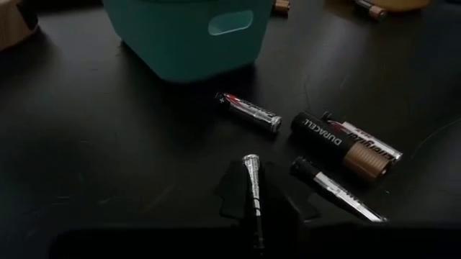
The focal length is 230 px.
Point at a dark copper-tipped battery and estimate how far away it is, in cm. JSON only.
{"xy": [348, 153], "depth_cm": 10.0}
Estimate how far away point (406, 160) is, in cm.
10.7
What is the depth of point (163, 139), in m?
0.118
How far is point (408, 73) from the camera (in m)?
0.171
